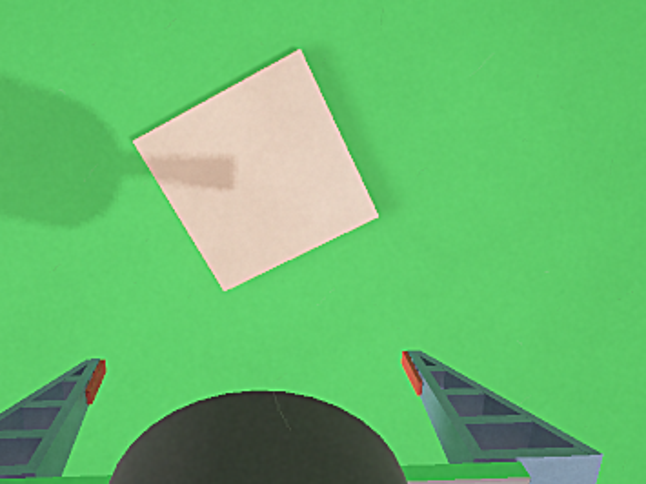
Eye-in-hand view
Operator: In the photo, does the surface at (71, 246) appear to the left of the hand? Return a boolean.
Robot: True
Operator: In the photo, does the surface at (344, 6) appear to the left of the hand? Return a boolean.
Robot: False
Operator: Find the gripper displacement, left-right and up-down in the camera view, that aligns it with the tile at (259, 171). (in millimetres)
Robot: right: 5 / up: 30
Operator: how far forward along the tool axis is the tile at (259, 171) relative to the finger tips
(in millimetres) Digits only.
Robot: 156
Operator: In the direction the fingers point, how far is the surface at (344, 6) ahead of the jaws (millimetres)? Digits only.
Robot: 162
